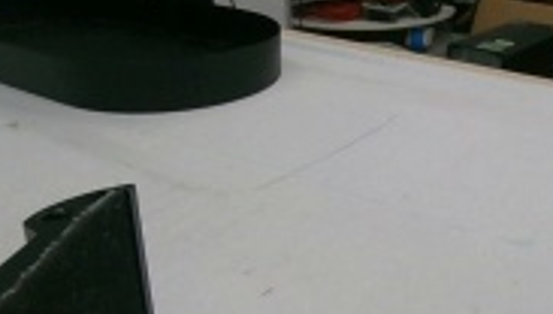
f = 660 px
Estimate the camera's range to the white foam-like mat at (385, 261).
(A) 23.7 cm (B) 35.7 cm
(A) 23.7 cm
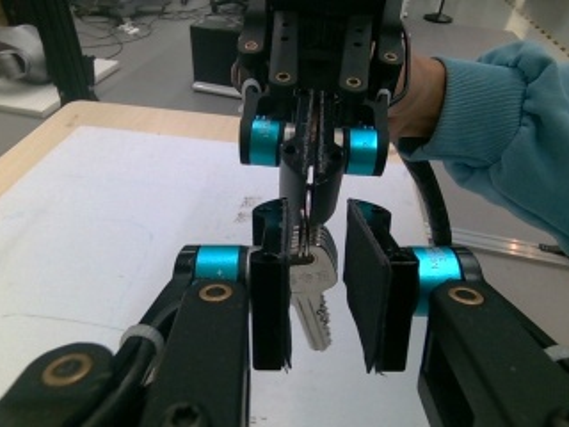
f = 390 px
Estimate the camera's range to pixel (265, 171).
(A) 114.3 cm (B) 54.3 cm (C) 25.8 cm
(B) 54.3 cm
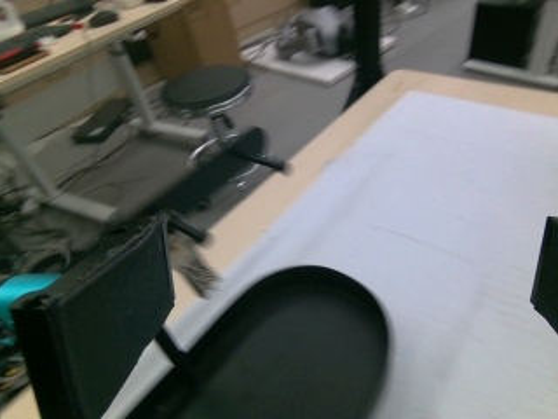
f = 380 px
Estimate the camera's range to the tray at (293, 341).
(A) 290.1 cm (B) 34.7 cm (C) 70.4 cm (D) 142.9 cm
(B) 34.7 cm
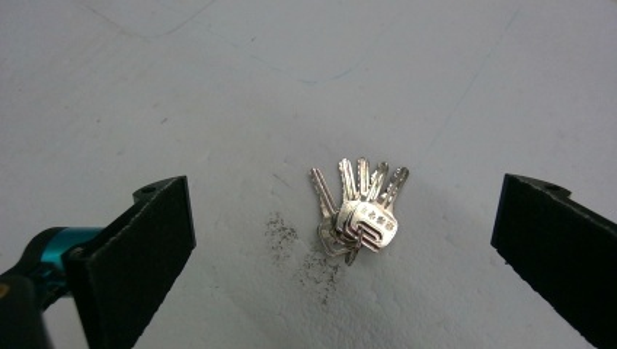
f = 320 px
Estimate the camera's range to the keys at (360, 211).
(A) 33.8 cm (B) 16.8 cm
(B) 16.8 cm
